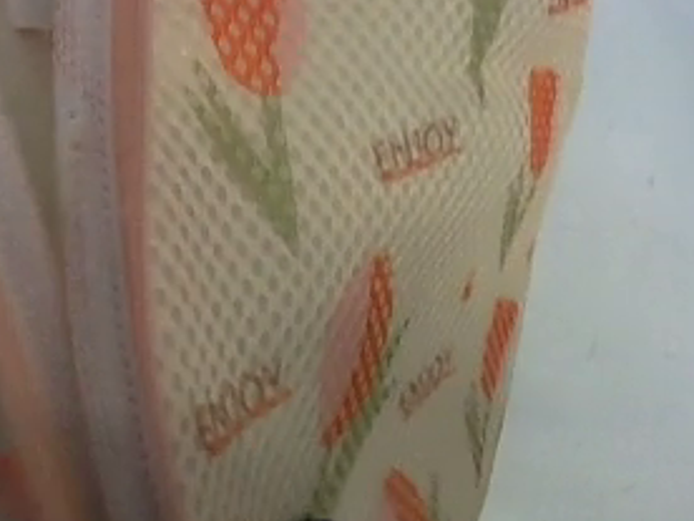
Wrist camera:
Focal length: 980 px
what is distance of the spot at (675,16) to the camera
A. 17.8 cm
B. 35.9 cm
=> B.
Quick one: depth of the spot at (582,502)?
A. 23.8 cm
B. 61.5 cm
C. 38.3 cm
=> C.
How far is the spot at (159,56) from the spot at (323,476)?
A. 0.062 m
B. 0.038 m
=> A.
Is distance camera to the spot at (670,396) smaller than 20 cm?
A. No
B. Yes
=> A.
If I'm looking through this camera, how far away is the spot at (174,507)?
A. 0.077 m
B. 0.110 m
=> B.
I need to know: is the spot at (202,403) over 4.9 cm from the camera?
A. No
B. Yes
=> B.
